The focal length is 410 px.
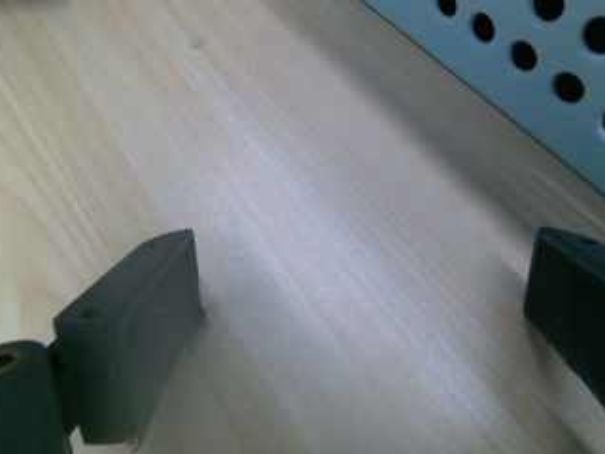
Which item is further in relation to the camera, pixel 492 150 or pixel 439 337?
pixel 492 150

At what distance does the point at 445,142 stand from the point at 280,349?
7.8 cm

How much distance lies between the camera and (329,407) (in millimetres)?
91

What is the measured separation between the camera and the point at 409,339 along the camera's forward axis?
9.6cm

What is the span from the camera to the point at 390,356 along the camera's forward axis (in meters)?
0.095

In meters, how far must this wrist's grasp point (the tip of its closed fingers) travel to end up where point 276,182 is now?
0.032

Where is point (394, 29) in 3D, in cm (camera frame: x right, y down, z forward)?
(3.4, -7.3, 15.0)

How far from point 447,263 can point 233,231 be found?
5.8 centimetres

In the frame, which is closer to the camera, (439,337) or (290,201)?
(439,337)

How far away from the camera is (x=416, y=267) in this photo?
4.13 inches

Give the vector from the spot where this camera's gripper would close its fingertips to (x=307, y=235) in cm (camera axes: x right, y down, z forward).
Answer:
(-1.4, -0.4, 0.0)

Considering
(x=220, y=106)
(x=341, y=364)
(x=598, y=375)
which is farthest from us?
(x=220, y=106)

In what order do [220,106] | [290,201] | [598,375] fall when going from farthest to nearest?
[220,106] → [290,201] → [598,375]

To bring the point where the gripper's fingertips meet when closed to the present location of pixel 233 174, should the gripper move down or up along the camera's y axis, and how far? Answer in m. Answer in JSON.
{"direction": "up", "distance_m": 0.022}

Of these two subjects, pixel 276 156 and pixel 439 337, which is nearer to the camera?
pixel 439 337

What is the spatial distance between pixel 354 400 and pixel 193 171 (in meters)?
0.079

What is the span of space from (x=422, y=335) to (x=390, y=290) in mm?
13

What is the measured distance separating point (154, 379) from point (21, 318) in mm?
57

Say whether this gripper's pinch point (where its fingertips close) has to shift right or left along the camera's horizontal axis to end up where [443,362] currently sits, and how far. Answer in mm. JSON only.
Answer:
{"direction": "right", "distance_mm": 17}

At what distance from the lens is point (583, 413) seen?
86mm

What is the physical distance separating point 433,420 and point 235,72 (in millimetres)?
124

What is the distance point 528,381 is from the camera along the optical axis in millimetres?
90

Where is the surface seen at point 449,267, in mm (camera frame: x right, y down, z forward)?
(38, 11, 104)

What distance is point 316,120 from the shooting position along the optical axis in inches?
5.19

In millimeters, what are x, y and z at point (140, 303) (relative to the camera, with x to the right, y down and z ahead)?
(-26, 12, 68)

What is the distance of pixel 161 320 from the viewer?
0.074 metres

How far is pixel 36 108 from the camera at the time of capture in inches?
5.58
